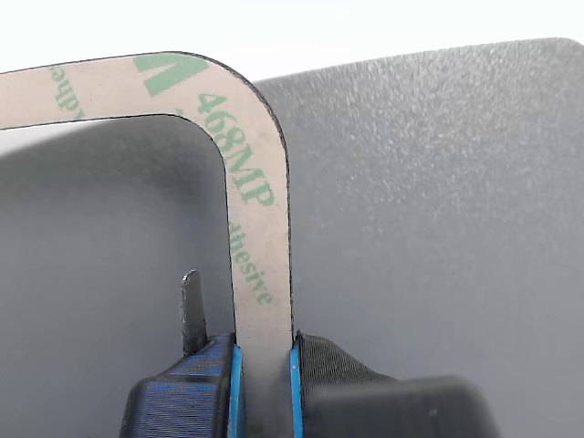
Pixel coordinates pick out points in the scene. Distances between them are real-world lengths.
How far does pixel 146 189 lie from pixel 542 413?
0.495 ft

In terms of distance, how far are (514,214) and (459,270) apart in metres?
0.024

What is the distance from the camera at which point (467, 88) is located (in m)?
0.164

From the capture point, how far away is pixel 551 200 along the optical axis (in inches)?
6.88

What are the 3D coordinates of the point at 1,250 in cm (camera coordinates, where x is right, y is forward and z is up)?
(-9.6, 17.8, -0.5)

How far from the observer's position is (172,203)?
0.175 metres

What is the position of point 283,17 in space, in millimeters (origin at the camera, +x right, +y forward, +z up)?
(-5, 159, 57)

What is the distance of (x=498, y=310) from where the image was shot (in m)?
0.187

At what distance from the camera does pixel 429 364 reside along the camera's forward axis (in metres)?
0.191

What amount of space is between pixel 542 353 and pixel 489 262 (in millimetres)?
40

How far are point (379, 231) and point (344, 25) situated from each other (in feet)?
0.194

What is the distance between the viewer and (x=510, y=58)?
0.529 ft

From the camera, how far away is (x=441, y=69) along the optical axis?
6.38 inches

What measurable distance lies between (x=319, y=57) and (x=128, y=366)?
0.370 feet

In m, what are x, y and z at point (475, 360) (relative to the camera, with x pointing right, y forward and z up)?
(0.055, 0.191, -0.041)

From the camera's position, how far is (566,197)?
0.572ft

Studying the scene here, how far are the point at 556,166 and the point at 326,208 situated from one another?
0.070 meters

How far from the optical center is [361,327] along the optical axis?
0.187 m
